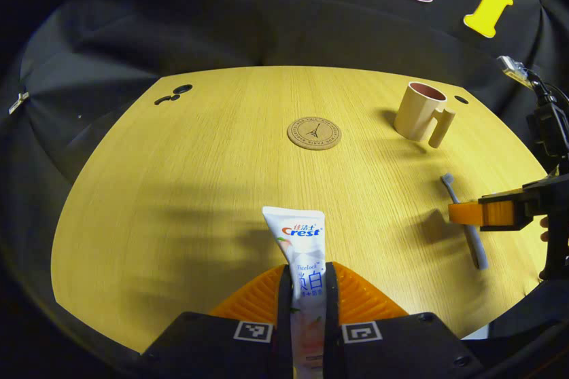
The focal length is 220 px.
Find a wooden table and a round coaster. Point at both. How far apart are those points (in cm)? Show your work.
Wooden table: pixel (183, 208), depth ≈ 24.6 cm
Round coaster: pixel (314, 132), depth ≈ 36.8 cm
Gap in the image plane ≈ 21.7 cm
Depth gap = 36.8 - 24.6 = 12.2 cm
Straight-line distance = √(gap in the image plane² + depth gap²) = √(21.7² + 12.2²) = 24.9 cm
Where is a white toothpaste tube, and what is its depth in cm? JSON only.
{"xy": [302, 255], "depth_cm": 12.8}
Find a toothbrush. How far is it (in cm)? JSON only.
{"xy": [477, 250], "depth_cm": 22.1}
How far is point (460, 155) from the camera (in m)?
0.377
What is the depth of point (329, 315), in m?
0.079
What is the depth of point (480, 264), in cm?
20.8
